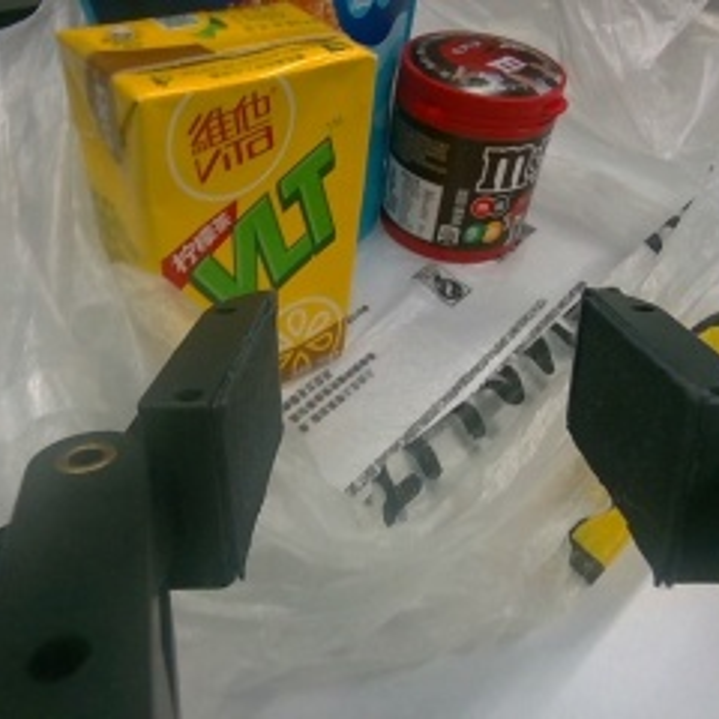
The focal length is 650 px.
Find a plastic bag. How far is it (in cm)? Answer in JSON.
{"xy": [13, 334], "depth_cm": 12.3}
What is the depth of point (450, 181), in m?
0.25
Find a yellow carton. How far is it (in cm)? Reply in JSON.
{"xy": [220, 97], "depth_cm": 14.0}
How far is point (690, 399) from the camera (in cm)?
7.9
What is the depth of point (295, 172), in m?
0.17
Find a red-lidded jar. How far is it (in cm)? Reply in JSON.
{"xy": [480, 103], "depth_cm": 23.0}
